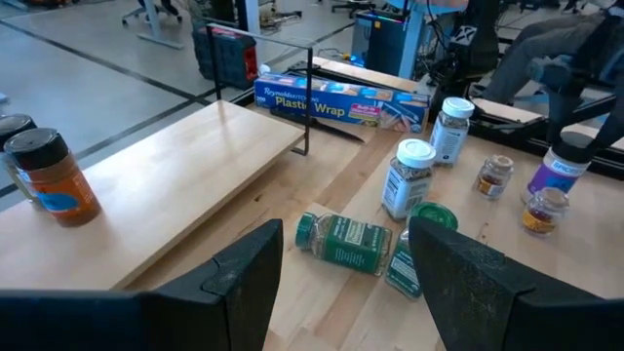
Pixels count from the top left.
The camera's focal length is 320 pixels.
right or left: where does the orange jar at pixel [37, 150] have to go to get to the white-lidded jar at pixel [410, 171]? Right
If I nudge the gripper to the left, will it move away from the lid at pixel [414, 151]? Yes
